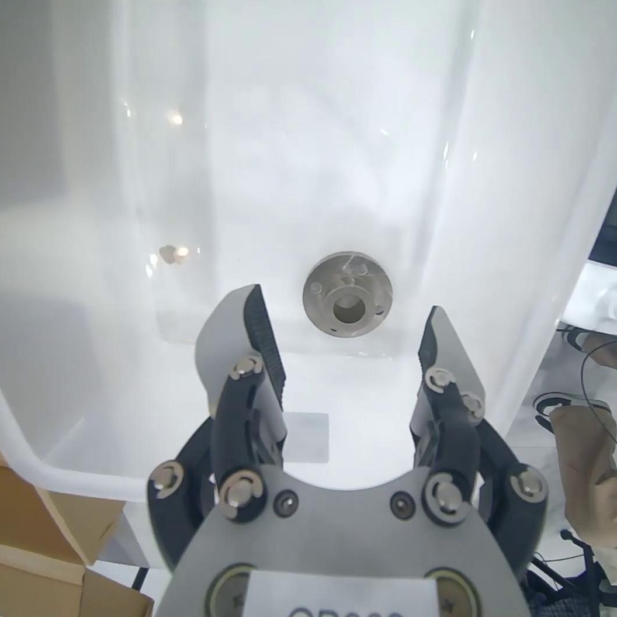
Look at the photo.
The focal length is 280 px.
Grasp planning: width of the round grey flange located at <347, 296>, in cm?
5.0
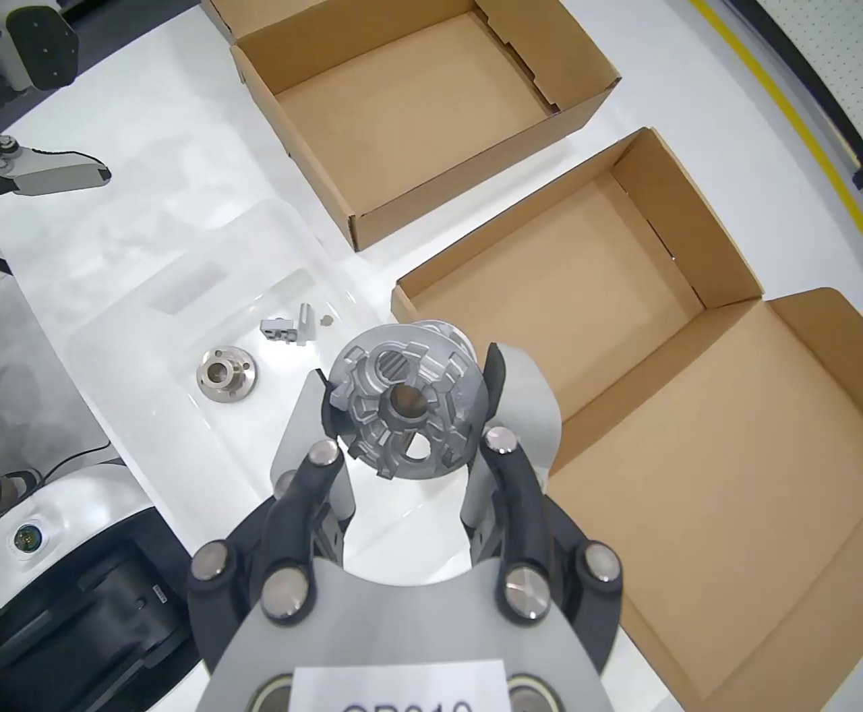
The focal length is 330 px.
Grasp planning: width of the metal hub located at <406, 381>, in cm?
4.7
